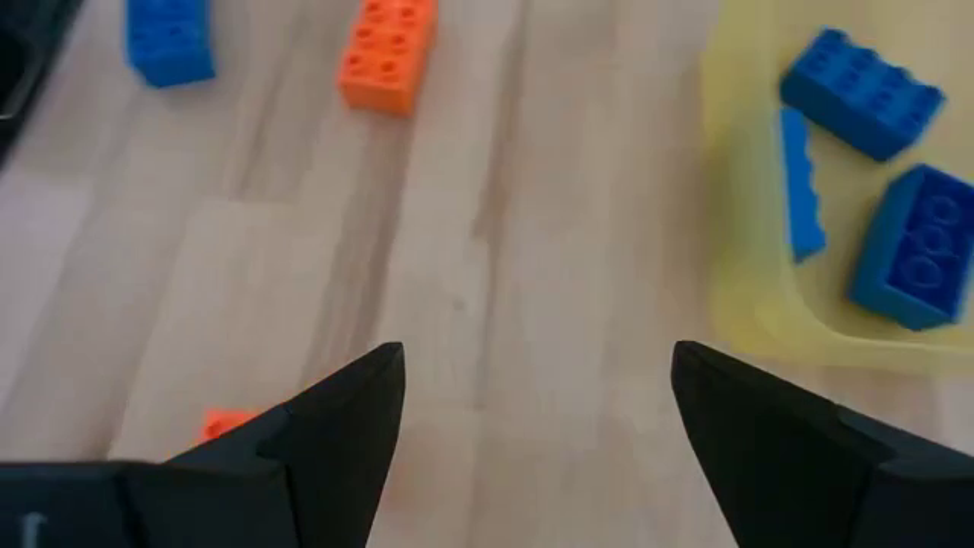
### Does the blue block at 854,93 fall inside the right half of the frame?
yes

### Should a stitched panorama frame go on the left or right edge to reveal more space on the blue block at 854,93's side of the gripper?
right

